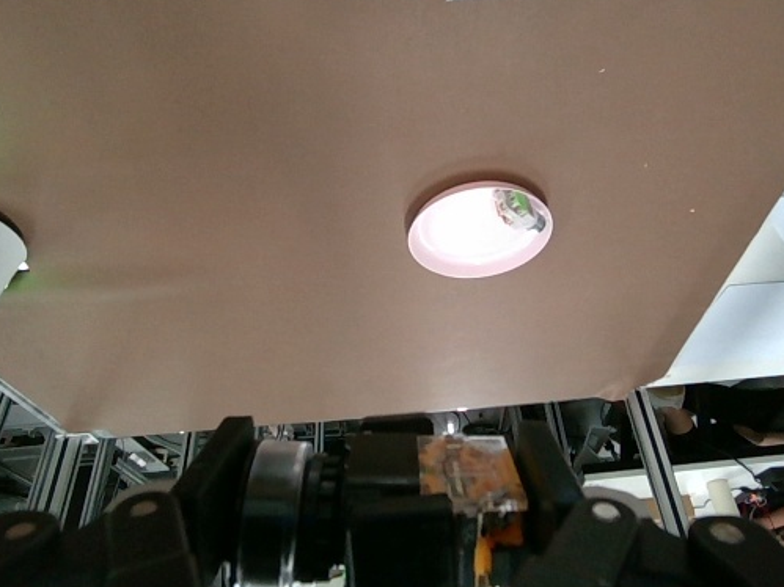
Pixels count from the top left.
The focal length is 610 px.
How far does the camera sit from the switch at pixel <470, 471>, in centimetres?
14.0 centimetres
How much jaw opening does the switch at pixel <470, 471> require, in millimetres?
23 millimetres
